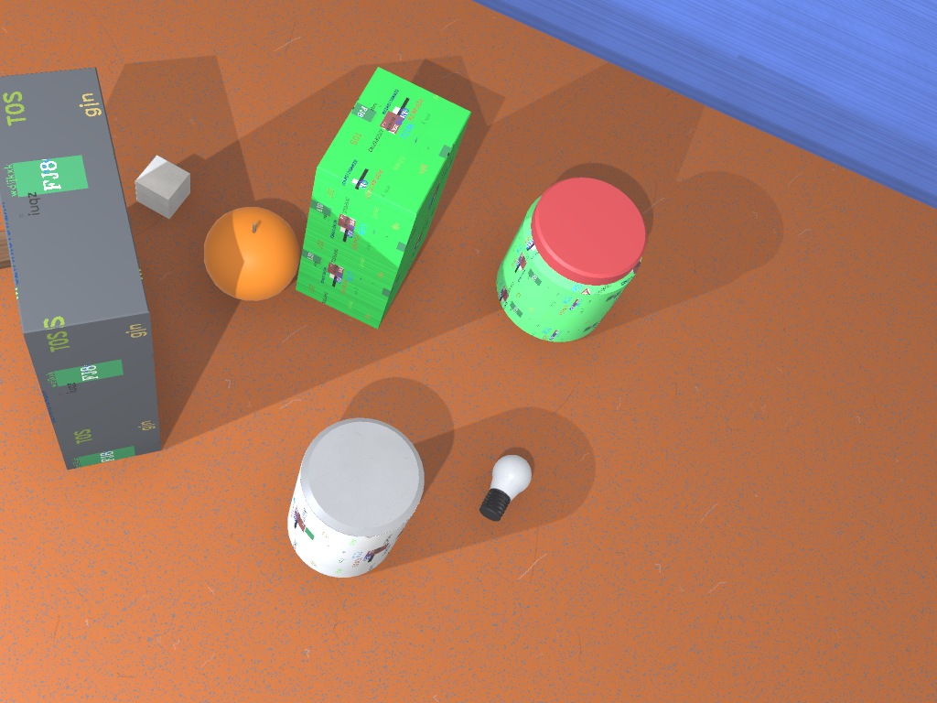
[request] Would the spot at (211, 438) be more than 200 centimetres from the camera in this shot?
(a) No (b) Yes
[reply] (a)
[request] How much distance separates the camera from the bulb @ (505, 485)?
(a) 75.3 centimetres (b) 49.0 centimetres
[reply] (a)
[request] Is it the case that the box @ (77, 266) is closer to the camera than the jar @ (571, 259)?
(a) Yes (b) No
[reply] (a)
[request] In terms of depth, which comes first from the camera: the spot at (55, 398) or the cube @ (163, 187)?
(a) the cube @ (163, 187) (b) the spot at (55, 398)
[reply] (b)
